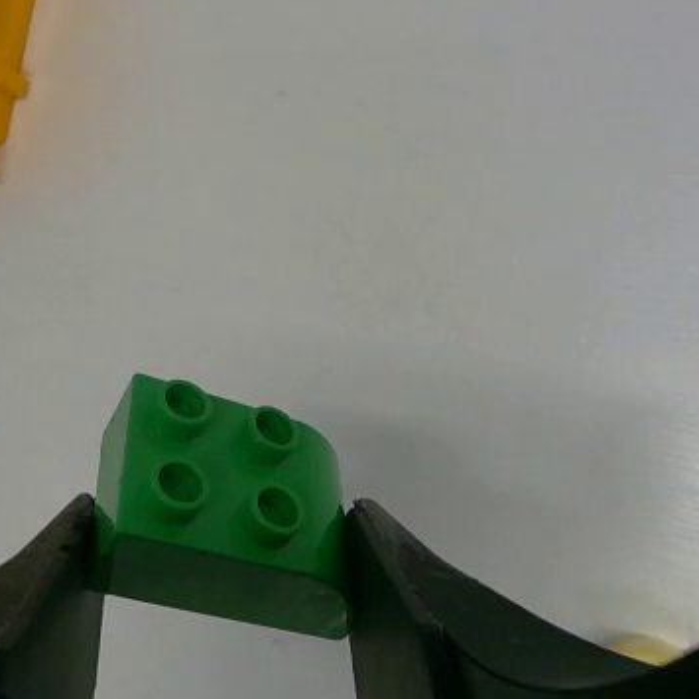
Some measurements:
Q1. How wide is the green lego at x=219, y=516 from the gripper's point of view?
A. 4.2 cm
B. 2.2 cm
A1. A.

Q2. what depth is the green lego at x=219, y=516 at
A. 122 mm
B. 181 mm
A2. A.

